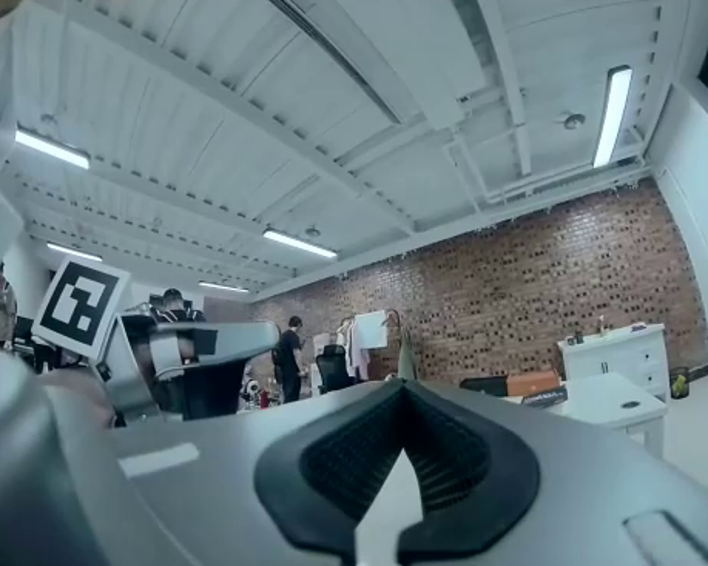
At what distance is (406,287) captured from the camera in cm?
337.6

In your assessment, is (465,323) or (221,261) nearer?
(465,323)

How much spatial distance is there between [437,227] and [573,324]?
220.1cm

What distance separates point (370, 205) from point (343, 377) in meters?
2.274

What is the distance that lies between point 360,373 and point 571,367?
8.146 feet

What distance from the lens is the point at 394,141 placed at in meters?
1.949

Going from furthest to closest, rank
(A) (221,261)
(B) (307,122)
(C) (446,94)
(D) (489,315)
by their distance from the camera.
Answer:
(A) (221,261) > (D) (489,315) > (B) (307,122) > (C) (446,94)

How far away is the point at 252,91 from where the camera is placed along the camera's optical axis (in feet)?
4.828

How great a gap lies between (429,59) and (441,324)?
279.9 cm

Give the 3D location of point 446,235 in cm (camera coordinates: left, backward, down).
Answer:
(-128.9, -304.8, -67.6)

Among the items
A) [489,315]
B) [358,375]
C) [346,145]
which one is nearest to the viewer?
[346,145]

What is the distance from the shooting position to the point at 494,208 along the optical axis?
2.568m

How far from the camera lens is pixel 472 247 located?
2764 millimetres

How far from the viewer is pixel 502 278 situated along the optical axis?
8.019 ft

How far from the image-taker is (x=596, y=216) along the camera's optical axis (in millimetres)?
1711

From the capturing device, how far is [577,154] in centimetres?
167.6

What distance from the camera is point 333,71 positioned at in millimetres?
1328

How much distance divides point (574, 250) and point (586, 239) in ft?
0.674

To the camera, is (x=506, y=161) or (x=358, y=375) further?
(x=358, y=375)

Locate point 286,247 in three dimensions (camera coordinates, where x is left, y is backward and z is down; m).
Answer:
(1.251, -4.286, -0.634)

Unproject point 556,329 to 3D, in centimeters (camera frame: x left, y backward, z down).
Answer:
(-216.3, -192.9, 55.9)

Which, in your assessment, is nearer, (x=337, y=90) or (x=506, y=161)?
(x=337, y=90)

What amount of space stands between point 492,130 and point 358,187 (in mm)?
1530
